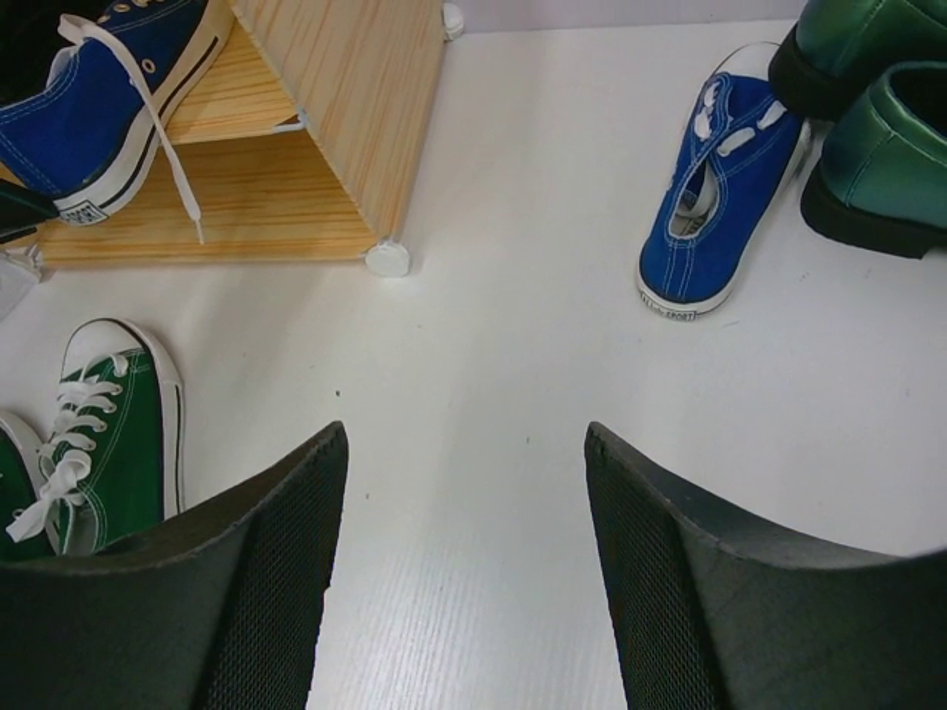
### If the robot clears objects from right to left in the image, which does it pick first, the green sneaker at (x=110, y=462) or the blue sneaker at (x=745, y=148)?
the blue sneaker

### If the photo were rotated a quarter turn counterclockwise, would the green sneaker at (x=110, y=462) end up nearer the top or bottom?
bottom

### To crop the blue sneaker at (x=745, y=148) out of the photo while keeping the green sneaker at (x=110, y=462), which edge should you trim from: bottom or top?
top

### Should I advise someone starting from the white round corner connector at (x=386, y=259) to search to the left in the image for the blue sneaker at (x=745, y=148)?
no

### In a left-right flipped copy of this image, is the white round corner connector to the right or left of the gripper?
right

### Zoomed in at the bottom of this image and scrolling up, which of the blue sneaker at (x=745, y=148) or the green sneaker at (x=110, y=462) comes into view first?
the green sneaker

